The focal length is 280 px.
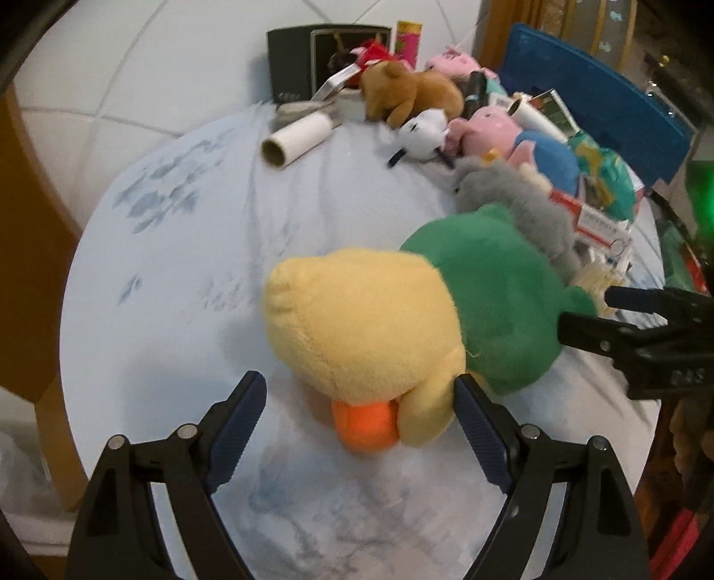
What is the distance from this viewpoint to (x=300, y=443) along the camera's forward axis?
15.6 centimetres

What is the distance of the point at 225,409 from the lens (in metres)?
0.081

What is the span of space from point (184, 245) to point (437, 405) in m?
0.267

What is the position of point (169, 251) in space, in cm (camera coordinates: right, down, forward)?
(-19.4, -5.2, 23.3)

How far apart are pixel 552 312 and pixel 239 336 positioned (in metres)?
0.209

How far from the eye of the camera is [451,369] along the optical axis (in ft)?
0.373

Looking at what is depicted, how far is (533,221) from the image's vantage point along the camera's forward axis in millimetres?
201

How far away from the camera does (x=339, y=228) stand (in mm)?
252

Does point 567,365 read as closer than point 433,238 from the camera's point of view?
No

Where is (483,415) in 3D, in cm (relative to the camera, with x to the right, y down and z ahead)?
(4.3, 3.9, 8.1)

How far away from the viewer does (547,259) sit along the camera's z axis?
0.691 feet

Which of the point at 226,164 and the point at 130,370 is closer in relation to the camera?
the point at 130,370

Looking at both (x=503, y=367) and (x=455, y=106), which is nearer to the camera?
(x=503, y=367)

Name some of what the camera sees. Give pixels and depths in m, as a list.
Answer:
- plush duck (366,321): 0.104 m

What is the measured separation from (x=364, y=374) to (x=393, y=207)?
21.4 cm

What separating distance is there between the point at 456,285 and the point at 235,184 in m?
0.286

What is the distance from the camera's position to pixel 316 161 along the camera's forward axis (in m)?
0.315

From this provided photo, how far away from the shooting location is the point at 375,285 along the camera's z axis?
110 mm
